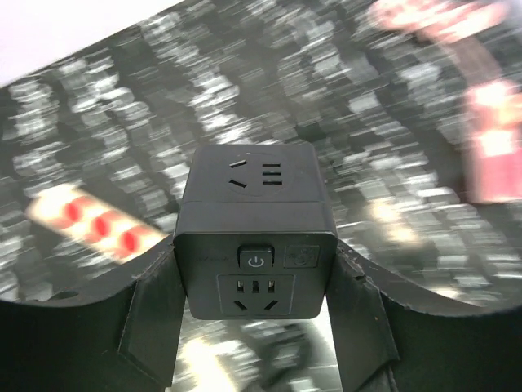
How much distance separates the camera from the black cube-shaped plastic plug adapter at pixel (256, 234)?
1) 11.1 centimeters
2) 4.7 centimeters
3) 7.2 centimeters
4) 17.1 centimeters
1

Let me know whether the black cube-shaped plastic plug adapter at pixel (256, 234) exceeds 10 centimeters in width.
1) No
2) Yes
1

